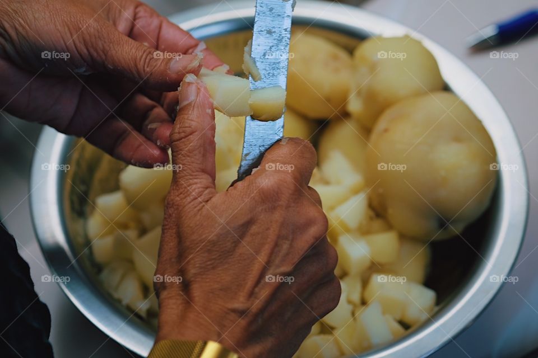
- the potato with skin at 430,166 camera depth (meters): 0.367
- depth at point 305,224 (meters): 0.291
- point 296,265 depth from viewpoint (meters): 0.290
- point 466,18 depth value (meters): 0.503
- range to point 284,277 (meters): 0.285
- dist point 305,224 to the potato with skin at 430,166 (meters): 0.107
